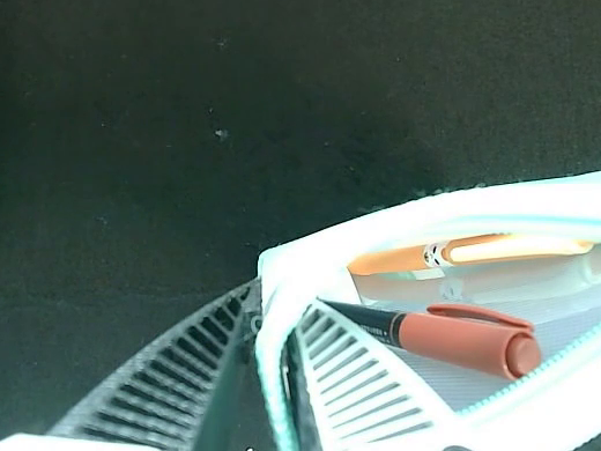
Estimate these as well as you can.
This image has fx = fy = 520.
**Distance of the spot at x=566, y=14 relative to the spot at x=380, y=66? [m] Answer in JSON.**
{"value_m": 0.116}

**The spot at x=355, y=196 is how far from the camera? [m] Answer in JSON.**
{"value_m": 0.292}

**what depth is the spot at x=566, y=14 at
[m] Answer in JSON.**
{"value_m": 0.304}

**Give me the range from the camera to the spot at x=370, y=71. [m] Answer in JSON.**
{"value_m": 0.296}

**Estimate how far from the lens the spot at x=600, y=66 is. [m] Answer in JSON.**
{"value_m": 0.303}

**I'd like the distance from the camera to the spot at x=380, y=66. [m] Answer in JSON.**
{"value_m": 0.297}

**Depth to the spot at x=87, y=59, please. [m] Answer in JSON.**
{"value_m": 0.286}

